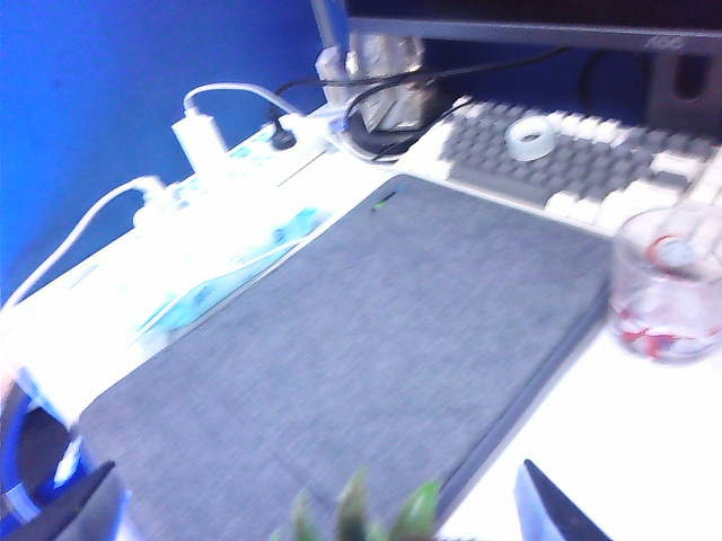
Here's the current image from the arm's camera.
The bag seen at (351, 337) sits 426 mm from the camera.
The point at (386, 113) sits 640 mm from the camera.
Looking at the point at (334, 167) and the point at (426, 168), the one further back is the point at (334, 167).
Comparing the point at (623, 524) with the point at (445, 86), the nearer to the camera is the point at (623, 524).
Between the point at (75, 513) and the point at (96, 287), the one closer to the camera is the point at (75, 513).
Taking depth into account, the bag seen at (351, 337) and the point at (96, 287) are 348 mm apart.
